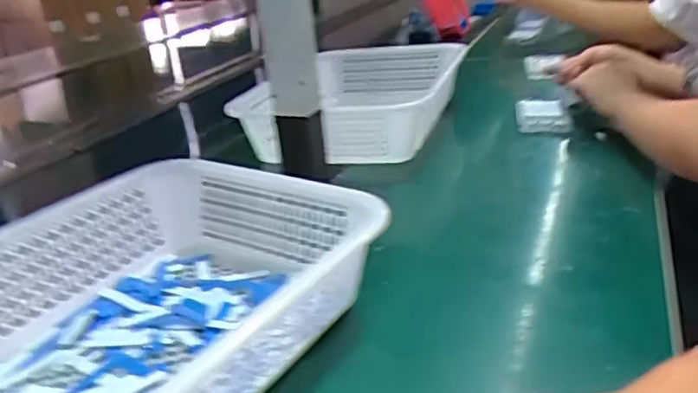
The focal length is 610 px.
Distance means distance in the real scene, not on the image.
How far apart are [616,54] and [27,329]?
890mm

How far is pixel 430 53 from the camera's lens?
1059mm

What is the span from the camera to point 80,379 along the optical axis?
435mm

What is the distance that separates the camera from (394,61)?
3.583ft

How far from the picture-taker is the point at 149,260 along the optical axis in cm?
58.1

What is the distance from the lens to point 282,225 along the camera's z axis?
54.7cm

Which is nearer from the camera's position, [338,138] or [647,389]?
[647,389]

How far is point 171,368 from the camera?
43.9cm

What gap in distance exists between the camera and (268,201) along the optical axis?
0.552 metres

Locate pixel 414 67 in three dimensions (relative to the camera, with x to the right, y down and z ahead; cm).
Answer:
(11.5, -22.9, 108.1)

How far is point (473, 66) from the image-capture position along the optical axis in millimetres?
1269

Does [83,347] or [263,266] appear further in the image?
[263,266]

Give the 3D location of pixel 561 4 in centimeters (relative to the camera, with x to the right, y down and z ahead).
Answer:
(67.1, -60.5, 193.1)

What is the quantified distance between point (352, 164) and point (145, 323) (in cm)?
37.6

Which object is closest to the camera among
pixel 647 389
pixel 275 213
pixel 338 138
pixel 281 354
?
pixel 647 389

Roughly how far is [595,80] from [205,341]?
0.710m

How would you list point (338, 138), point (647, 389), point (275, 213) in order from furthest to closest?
1. point (338, 138)
2. point (275, 213)
3. point (647, 389)

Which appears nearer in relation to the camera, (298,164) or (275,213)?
(275,213)

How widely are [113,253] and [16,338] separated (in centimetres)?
10.7

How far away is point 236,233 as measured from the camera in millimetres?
578

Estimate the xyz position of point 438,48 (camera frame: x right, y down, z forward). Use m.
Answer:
(0.154, -0.253, 1.051)

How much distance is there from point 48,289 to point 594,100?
2.571ft

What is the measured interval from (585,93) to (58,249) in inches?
29.46
